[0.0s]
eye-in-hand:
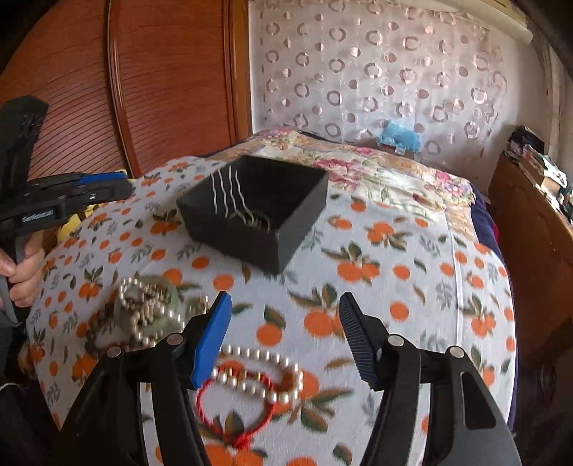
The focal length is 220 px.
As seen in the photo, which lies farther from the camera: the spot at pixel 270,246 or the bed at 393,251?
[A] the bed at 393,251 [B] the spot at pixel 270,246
[A]
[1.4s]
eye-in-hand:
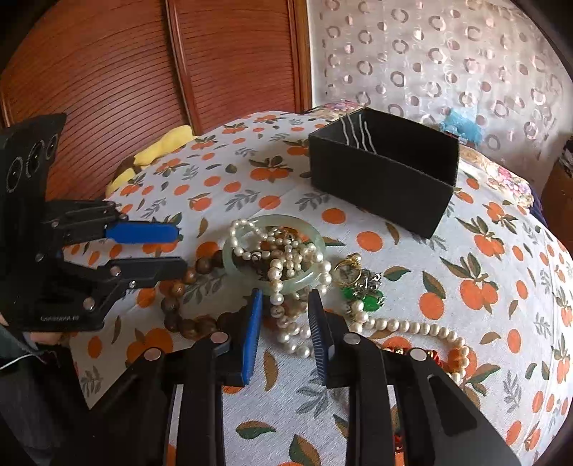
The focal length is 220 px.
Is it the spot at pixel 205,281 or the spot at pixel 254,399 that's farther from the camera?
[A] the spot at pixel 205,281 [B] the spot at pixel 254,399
[A]
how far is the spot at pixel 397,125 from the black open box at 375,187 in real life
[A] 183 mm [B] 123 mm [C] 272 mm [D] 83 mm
[B]
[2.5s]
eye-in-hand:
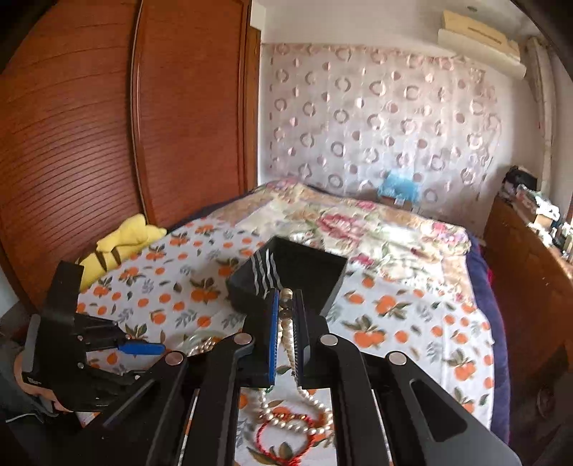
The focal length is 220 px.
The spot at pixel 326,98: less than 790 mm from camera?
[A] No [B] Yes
[A]
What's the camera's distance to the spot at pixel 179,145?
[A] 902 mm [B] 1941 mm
[A]
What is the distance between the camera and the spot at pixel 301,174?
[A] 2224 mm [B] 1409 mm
[A]
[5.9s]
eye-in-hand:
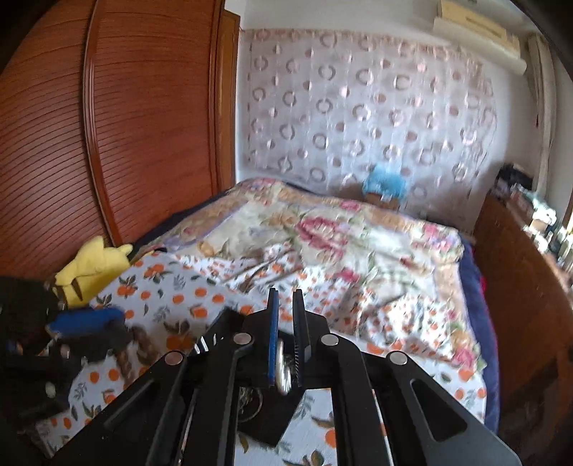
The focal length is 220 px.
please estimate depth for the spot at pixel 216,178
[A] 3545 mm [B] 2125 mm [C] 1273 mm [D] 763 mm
[C]
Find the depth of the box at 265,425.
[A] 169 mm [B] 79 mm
[A]
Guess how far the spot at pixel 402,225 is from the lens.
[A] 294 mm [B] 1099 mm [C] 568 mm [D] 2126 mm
[B]
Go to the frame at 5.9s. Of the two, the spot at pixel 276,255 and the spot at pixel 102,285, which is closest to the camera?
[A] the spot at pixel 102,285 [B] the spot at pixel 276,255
[A]
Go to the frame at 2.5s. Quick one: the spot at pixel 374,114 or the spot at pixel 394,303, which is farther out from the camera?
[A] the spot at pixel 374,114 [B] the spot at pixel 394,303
[A]
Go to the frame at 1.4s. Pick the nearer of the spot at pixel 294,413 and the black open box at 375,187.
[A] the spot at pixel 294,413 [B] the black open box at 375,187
[A]
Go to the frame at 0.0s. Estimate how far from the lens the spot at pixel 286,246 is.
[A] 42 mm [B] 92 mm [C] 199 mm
[C]
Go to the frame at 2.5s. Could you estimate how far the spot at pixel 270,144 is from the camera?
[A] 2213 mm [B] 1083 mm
[A]
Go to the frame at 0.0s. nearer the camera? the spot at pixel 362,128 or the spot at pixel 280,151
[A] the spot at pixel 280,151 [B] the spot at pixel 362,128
[A]
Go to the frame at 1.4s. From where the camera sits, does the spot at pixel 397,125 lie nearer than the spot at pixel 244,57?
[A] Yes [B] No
[A]
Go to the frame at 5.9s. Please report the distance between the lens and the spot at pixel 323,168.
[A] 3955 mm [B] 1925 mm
[B]
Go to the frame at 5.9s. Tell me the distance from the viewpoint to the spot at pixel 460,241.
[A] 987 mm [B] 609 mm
[A]
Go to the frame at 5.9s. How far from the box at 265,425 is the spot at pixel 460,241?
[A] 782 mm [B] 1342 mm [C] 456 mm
[B]
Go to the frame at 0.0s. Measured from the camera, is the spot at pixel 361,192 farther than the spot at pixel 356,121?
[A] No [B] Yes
[A]
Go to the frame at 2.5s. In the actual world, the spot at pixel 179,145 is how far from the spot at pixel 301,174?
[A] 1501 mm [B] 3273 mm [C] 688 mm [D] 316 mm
[A]
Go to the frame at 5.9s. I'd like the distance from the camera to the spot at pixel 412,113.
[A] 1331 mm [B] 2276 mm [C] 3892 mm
[A]
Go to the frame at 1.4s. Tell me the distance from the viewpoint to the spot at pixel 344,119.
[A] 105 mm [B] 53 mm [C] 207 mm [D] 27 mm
[C]
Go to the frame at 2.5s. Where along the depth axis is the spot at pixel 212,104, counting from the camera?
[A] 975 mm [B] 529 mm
[A]
